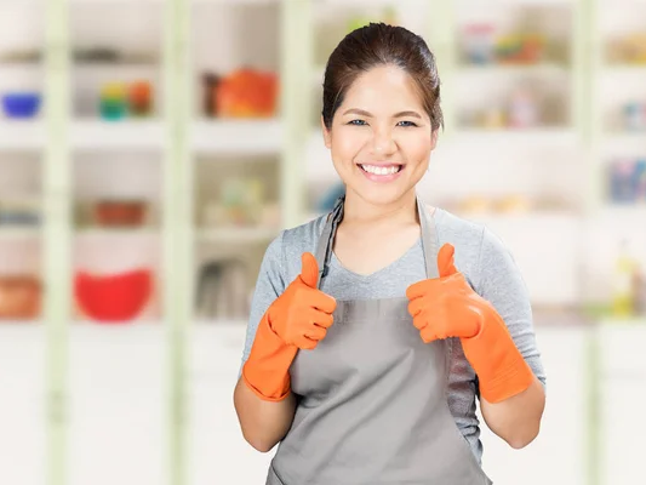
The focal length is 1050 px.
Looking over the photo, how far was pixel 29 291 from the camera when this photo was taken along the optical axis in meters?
3.87

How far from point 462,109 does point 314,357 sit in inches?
117

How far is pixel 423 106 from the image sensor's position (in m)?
1.38

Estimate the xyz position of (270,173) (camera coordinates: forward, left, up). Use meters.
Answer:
(3.94, 0.19, 0.26)

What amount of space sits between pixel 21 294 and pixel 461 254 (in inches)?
109

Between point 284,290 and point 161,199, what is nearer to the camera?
point 284,290

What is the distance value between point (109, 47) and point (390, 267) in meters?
2.84

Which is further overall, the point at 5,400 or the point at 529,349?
the point at 5,400

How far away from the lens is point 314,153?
12.8 feet

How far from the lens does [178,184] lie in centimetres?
377

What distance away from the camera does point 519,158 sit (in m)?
4.21

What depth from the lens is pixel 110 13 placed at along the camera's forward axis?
4.07 meters

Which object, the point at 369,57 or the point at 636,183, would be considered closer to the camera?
the point at 369,57

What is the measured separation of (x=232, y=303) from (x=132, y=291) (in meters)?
0.38

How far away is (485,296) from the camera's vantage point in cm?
139

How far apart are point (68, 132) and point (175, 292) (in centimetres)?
69

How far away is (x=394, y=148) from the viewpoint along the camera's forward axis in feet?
4.44

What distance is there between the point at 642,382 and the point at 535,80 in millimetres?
1223

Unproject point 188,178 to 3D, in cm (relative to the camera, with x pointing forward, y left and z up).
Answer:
(378, 48, 23)

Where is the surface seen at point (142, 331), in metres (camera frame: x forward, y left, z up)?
(3.77, 0.64, -0.32)

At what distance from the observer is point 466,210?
3971mm
